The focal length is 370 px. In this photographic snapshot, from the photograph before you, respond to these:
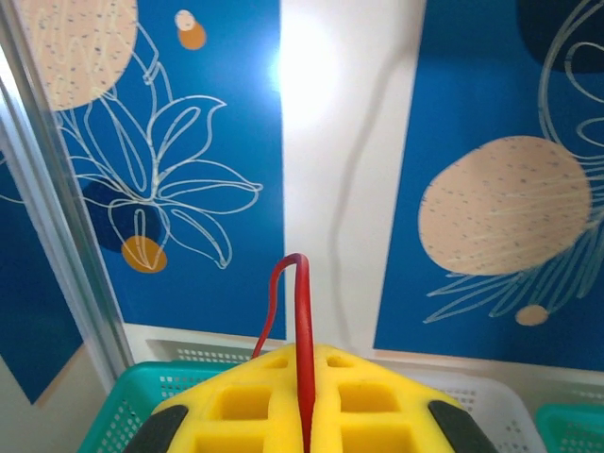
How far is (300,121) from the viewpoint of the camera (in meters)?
0.37

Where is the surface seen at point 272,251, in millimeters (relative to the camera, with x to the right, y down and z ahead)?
(-37, 31, 459)

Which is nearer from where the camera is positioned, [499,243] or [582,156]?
[582,156]

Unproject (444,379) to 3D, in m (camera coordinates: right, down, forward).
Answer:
(0.196, 0.211, 0.506)

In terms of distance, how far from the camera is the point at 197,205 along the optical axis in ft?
1.44

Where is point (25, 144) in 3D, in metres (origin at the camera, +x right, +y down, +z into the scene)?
(-0.291, -0.085, 0.385)

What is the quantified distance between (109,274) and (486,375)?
54.8 centimetres

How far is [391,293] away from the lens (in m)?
0.47

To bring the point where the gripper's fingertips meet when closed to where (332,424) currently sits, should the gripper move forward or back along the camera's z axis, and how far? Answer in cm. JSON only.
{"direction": "back", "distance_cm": 3.5}

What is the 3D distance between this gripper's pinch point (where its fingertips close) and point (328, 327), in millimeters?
434

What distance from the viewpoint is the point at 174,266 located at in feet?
1.61

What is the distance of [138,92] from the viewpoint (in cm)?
37.6

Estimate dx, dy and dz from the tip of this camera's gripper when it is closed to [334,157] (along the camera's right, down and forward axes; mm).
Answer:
(32, -107, 294)

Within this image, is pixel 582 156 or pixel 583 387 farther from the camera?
pixel 583 387

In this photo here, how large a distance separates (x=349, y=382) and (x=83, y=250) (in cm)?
49.4

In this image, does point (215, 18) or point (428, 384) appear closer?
point (215, 18)

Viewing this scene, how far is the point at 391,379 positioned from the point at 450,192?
35.3cm

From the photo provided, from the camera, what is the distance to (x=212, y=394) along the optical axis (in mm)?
68

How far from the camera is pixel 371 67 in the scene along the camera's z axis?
13.34 inches

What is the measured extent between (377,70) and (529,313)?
1.155ft

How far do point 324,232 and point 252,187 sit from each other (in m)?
0.10

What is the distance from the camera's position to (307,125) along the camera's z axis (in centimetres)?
37.4

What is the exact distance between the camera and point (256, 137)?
0.39 metres

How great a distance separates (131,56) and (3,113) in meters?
0.14

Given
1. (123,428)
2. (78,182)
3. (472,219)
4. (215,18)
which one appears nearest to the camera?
(215,18)

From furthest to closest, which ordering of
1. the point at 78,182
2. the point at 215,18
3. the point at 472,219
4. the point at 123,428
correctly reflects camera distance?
1. the point at 123,428
2. the point at 78,182
3. the point at 472,219
4. the point at 215,18

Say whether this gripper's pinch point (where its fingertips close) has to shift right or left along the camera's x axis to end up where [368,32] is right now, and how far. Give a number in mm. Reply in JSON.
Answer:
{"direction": "right", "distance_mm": 56}
